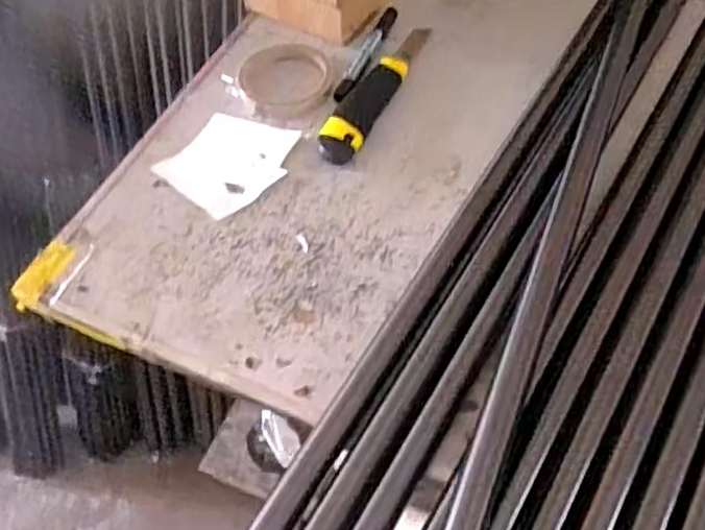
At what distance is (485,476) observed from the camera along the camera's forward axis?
16.11 inches

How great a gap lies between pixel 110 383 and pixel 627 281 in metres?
0.999

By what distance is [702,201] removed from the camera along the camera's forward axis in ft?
1.779

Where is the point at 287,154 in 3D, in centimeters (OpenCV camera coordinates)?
(-5.8, -9.9, 60.8)

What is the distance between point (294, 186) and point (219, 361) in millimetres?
174

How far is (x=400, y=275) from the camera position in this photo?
1.761 feet

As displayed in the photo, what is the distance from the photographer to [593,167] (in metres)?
0.538

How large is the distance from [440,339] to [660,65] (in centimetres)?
36.6

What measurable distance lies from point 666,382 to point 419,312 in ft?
0.572

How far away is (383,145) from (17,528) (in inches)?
43.11

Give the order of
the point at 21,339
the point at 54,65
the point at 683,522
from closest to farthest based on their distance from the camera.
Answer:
the point at 683,522 < the point at 54,65 < the point at 21,339

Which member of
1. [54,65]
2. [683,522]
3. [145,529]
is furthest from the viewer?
[145,529]

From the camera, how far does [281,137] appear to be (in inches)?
24.36

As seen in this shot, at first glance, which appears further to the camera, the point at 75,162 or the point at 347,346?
the point at 75,162

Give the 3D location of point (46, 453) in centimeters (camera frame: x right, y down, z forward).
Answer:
(-58.0, 35.7, 128.4)

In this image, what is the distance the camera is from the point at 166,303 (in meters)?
0.532

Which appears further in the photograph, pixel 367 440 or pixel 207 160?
pixel 207 160

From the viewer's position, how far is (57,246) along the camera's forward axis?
0.562 m

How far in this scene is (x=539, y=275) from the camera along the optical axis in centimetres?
48.5

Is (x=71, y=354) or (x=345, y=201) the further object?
(x=71, y=354)

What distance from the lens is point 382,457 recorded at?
0.438 meters

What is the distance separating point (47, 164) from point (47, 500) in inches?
26.18

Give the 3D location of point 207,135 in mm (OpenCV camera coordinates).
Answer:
(-133, -119, 620)
